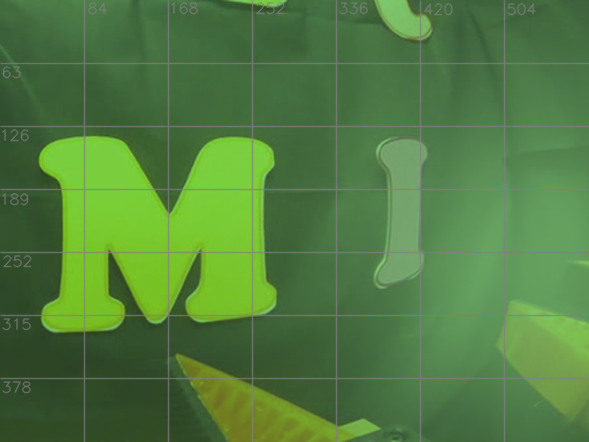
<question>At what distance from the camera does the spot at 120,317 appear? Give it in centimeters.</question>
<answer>51.6 centimetres.</answer>
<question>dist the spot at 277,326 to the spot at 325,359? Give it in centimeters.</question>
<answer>12.9 centimetres.</answer>
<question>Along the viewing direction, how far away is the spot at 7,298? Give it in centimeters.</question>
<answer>44.5 centimetres.</answer>
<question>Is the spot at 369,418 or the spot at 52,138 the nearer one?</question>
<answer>The spot at 52,138.</answer>
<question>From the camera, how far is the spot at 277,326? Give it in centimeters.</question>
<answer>63.1 centimetres.</answer>
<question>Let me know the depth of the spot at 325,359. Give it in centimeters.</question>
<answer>68.7 centimetres.</answer>
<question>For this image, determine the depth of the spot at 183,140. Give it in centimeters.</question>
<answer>58.2 centimetres.</answer>
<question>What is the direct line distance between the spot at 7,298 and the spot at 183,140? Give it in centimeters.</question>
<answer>34.8 centimetres.</answer>
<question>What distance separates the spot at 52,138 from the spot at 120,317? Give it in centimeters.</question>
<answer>29.1 centimetres.</answer>
